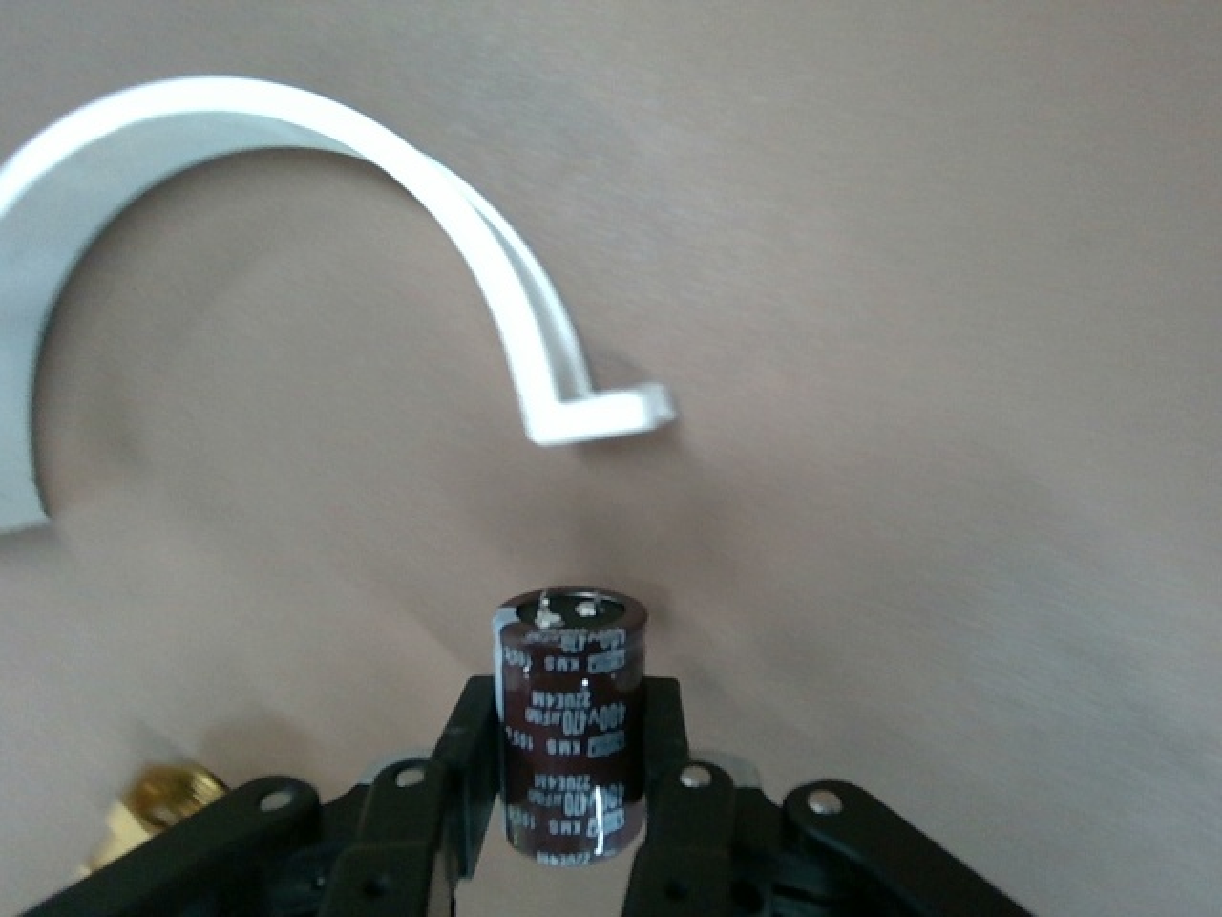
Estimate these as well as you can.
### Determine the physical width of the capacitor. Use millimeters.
approximately 27 millimeters

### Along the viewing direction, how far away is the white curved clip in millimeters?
approximately 151 millimeters

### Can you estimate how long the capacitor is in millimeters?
approximately 52 millimeters

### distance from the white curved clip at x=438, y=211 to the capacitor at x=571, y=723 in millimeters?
approximately 104 millimeters

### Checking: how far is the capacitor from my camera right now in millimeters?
approximately 134 millimeters

